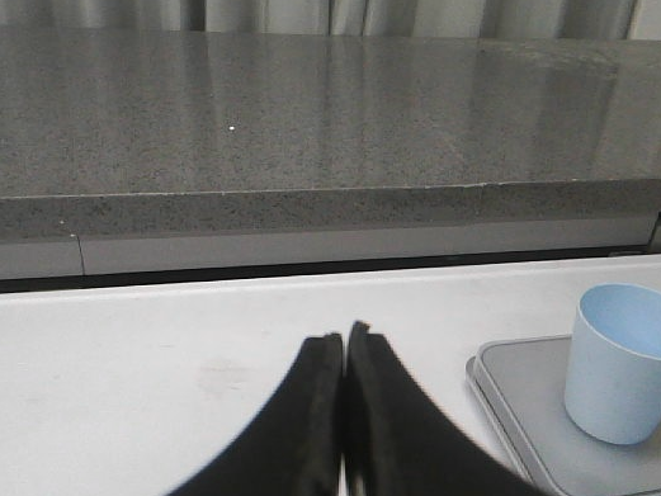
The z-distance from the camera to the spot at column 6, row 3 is 100.9 cm.
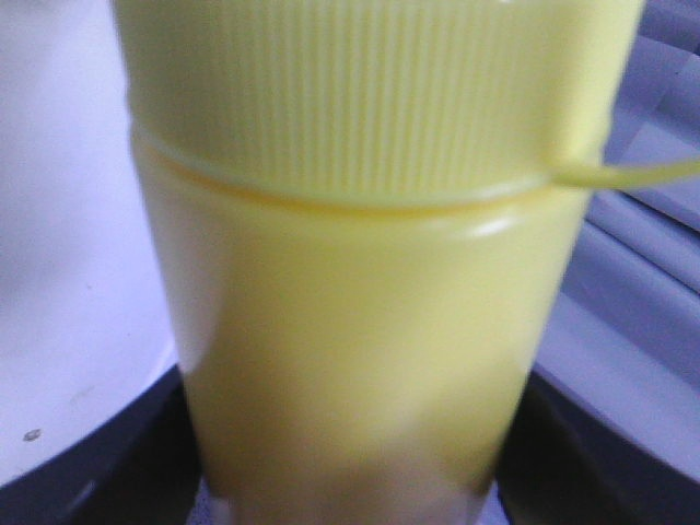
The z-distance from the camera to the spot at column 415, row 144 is 5.3 cm.
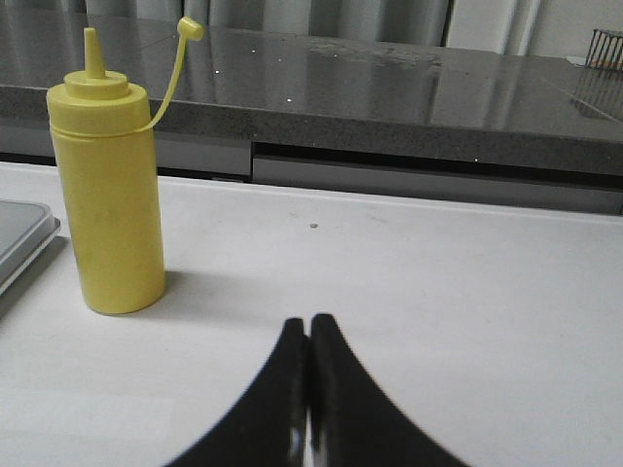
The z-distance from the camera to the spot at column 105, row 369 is 32.2 cm.
